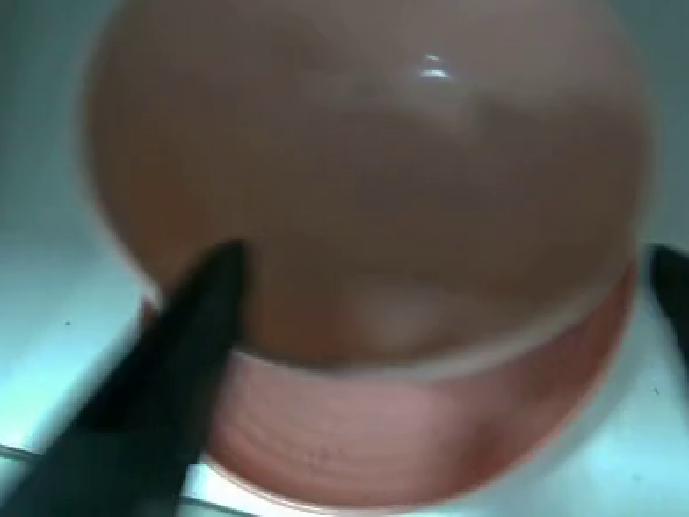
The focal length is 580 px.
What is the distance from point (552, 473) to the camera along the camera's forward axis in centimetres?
16.7

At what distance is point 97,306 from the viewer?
0.253 metres

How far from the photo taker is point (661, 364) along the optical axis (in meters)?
0.175

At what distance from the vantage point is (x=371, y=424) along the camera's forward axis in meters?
0.186

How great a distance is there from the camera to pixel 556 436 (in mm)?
160

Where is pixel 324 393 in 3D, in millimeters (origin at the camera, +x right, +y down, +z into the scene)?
(-6, 46, 196)

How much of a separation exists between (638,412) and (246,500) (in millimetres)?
129

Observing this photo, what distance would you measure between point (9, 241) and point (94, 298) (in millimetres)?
63

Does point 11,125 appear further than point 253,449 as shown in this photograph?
Yes

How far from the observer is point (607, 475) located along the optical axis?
6.40 inches

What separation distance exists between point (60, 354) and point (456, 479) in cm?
17.2

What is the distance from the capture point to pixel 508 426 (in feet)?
0.552

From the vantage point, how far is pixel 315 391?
0.197 m

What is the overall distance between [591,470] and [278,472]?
0.316 feet

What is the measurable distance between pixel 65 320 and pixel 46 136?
0.116m

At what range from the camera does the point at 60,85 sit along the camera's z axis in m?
0.335

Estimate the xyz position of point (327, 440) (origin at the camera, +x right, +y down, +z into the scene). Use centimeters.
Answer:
(-0.5, 5.9, 18.5)

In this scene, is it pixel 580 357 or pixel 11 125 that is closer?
pixel 580 357

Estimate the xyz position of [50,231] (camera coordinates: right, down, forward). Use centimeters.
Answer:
(-13.6, -1.3, 28.4)

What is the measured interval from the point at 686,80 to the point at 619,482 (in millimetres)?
175
